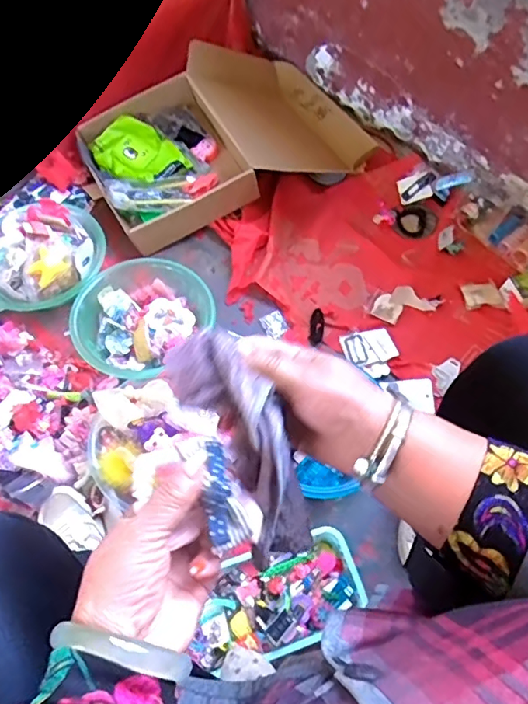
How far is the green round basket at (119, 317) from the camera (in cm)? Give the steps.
Edge pixels: (85, 361), (189, 268)
True size ≈ 24.7 cm
Size in the image = √((189 − 85)² + (361 − 268)²) = 140 px
Focal length ≈ 510 px
Depth = focal length × true size ÷ size in the image = 510 × 24.7 ÷ 140 = 90.0 cm
